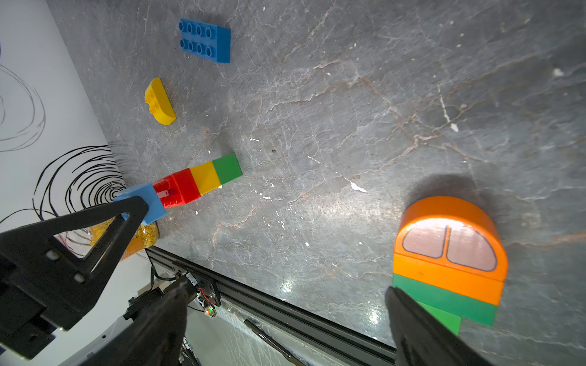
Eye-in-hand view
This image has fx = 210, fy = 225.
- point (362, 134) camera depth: 182 mm
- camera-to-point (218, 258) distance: 423 mm
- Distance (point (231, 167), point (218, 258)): 230 mm
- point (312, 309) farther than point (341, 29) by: 137 mm
